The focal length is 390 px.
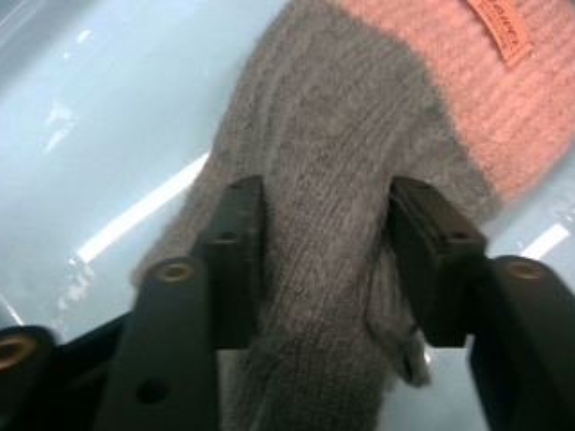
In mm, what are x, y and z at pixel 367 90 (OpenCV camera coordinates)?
(22, -34, 104)

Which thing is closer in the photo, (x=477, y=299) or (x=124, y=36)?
(x=477, y=299)

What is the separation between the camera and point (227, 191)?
0.101 m

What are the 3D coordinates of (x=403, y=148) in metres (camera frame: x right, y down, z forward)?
(0.031, -0.018, 0.104)

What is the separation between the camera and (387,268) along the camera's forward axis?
10.0cm

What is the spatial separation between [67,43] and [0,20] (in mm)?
25

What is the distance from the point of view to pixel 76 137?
0.488ft

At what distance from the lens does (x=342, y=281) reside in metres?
0.094

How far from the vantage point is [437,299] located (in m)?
0.077

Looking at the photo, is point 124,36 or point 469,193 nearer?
point 469,193

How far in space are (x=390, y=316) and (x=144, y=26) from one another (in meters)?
0.140

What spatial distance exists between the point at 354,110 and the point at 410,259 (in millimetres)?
42

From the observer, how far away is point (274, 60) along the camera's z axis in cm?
11.5

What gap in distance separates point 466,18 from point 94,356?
4.97 inches

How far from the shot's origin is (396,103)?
10.4 centimetres

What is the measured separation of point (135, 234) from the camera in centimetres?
14.4

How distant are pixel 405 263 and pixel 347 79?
0.052 m

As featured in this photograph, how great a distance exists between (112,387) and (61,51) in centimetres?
14.7

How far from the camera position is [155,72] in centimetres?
15.0

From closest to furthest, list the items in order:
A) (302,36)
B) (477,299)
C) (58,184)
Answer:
(477,299), (302,36), (58,184)

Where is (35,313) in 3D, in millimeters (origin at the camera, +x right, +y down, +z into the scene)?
(-91, 35, 142)

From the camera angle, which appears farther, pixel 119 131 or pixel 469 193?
pixel 119 131

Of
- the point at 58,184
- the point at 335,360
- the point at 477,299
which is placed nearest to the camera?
the point at 477,299
